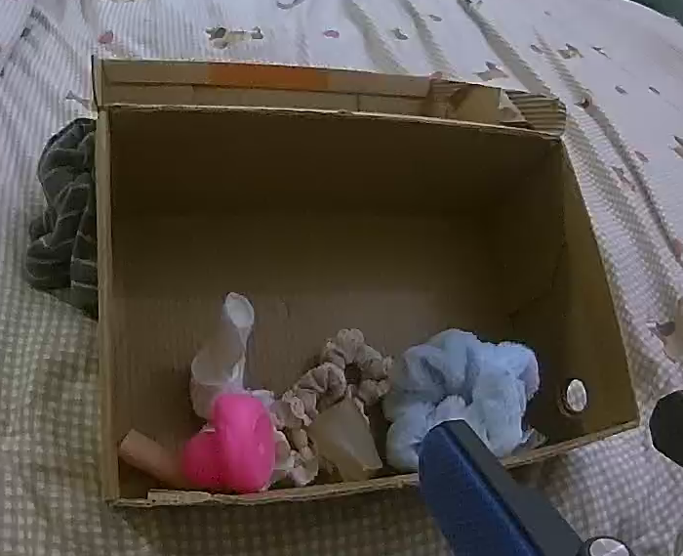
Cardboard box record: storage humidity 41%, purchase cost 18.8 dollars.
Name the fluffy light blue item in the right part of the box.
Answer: It looks like a fluffy, plush scrunchie.
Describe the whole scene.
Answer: An open cardboard box sits on checked, patterned fabric, with a bright pink object, scrunchies and other small items gathered along its near side. A dark striped cloth item lies outside the box on the left. Part of a blue and black gripper reaches in from the lower right.
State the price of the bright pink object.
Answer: The photo can't show its price.
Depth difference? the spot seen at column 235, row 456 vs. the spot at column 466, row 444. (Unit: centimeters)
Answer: approximately 16.0cm
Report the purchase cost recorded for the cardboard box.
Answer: 18.8 dollars
